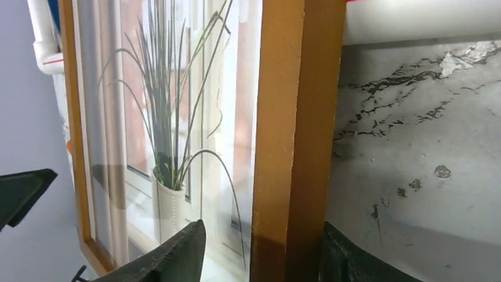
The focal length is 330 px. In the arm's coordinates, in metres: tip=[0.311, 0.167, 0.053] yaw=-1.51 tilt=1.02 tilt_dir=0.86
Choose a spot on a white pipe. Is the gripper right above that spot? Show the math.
White pipe: at (449, 8)
Spot straight below the gripper: (259, 228)
Gap right in the picture ~ 0.068 m
Gap up in the picture ~ 0.078 m
Picture right, in the arm's axes = (cos(yaw), sin(yaw)) = (cos(-1.51), sin(-1.51)) = (0.061, -0.998)
Picture up, in the arm's axes = (-sin(yaw), cos(yaw)) = (0.998, 0.061)
Move = gap right * picture right + gap up * picture up = 0.068 * (0.061, -0.998) + 0.078 * (0.998, 0.061) = (0.082, -0.063) m
Goal = tip + move = (0.311, 0.167) + (0.082, -0.063) = (0.393, 0.104) m
Distance to move = sqrt(0.082**2 + (-0.063)**2) = 0.103 m
Lined up (within 0.02 m)? 0.103 >= 0.02, so no
